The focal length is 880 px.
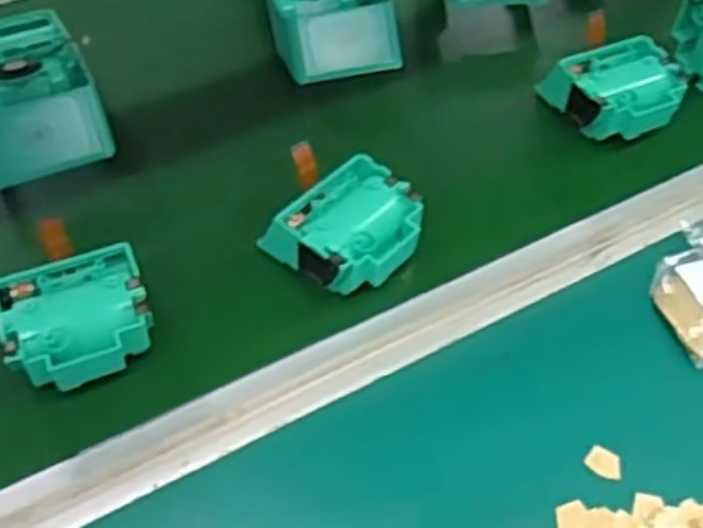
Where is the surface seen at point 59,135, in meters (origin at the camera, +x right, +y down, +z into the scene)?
(-0.185, -0.081, 0.551)

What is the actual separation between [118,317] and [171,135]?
6.86 inches

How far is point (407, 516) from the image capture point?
433mm

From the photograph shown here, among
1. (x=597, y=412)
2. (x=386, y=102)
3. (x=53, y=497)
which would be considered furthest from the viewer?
(x=386, y=102)

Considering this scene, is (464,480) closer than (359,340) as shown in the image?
Yes

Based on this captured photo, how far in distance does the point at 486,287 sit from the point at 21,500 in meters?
0.274

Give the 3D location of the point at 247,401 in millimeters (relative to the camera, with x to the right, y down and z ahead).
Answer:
(-55, 72, 468)

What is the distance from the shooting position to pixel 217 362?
19.37 inches

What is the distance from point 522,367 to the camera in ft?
1.608

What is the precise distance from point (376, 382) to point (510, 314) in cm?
9.3

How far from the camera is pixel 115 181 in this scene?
0.560 meters

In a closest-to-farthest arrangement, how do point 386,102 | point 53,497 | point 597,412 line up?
1. point 53,497
2. point 597,412
3. point 386,102

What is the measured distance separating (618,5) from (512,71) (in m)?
0.182

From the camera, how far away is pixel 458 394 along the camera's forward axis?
0.472 m

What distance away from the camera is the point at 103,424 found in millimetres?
466

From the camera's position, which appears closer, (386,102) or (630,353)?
(630,353)

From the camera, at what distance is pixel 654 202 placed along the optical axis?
0.553 metres

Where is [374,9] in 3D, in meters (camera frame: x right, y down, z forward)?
(0.016, -0.177, 0.605)

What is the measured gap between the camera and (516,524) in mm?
432

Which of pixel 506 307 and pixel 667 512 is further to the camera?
pixel 506 307

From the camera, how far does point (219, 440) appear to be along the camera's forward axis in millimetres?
454

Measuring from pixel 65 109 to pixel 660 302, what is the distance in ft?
1.256

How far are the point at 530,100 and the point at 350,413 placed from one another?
28.3cm
